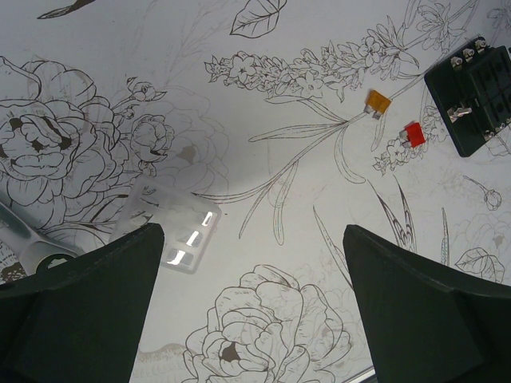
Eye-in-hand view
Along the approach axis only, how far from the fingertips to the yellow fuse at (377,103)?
13.8 cm.
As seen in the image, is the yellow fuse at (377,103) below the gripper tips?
No.
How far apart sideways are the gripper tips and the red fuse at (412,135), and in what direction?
14.0 cm to the right.
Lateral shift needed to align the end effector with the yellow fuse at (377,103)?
10.6 cm to the right.
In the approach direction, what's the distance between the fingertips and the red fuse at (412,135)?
12.6 cm.
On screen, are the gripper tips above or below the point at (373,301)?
Above.
